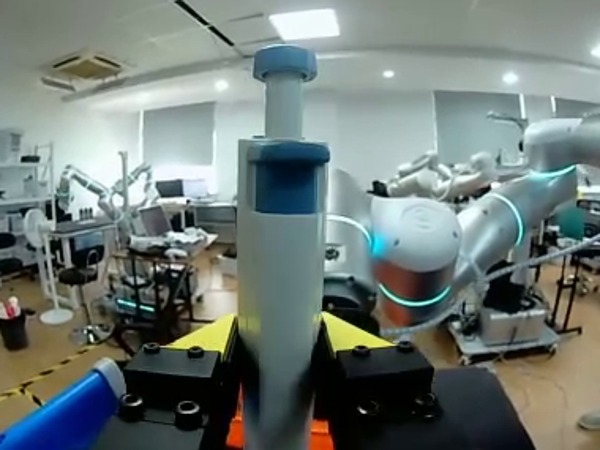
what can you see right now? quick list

A grey and blue pipette-like tool in the gripper, a blue cylindrical object at lower left, several robot arms, desks, shelves, stools and a fan.

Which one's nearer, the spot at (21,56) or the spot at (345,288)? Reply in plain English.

The spot at (345,288).

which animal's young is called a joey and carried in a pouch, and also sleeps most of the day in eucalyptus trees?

That's the koala.

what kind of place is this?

It looks like an indoor robotics lab with white walls and a light brown floor.

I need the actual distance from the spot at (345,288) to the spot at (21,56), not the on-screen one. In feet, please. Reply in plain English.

Around 13.5 feet.

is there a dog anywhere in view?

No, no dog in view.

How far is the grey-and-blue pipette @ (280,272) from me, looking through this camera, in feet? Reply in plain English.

Estimated at 0.3 feet.

